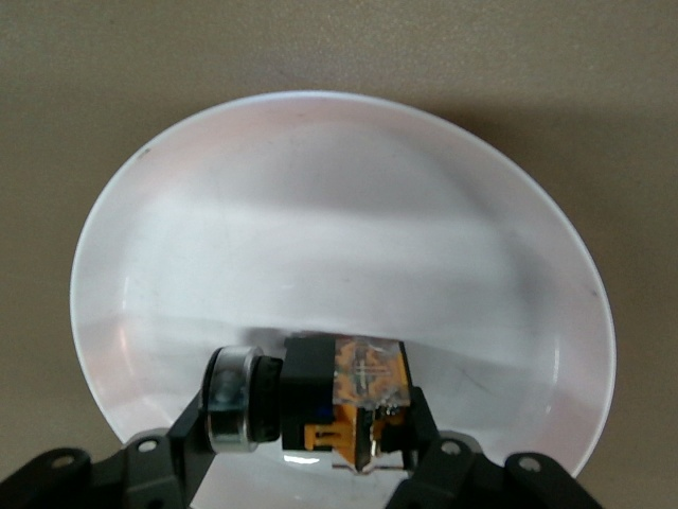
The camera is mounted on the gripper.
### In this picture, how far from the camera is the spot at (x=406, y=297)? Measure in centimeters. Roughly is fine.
14 centimeters

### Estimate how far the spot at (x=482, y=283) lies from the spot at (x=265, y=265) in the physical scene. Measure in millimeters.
75 millimeters

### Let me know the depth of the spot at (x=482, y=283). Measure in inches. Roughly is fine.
5 inches

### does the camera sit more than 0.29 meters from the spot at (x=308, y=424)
nope

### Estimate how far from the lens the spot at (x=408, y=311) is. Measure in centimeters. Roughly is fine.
14 centimeters

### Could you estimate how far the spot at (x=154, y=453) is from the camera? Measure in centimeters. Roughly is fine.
11 centimeters

